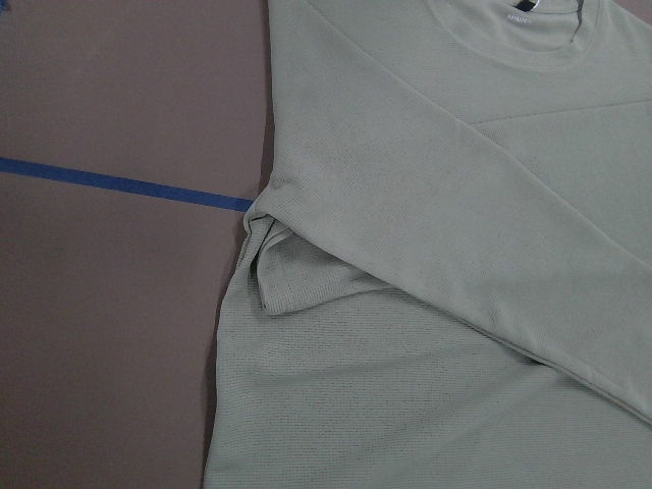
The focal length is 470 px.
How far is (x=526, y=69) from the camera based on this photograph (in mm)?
461

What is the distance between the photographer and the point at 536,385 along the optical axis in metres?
0.388

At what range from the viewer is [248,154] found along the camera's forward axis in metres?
0.369

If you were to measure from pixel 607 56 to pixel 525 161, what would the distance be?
0.175 m

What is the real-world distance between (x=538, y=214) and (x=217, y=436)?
325mm

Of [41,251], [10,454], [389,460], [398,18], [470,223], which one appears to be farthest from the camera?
[398,18]

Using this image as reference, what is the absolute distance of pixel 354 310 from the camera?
0.364 metres

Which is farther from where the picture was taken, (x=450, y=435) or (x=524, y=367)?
(x=524, y=367)

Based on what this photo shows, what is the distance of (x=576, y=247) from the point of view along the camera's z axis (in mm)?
428

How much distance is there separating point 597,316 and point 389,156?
0.757 ft

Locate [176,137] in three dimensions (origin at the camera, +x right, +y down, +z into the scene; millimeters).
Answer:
(-113, -83, 358)

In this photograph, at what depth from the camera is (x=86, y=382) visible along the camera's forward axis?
1.012ft

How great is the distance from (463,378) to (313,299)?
0.136 metres

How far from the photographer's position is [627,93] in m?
0.489

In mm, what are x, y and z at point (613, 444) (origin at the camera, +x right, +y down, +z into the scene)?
(240, 165, 394)

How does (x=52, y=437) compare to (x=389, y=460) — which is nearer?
(x=52, y=437)

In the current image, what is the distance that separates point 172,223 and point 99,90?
0.115m

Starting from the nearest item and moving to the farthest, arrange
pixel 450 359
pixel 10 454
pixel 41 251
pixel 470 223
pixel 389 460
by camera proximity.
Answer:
pixel 10 454, pixel 41 251, pixel 389 460, pixel 450 359, pixel 470 223

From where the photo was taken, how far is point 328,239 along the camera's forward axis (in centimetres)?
36.1

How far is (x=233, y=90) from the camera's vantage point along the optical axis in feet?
1.243

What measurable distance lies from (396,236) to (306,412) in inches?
5.96

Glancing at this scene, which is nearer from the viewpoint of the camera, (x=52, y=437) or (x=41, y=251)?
(x=52, y=437)

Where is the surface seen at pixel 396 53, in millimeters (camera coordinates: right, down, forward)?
(63, -174, 426)
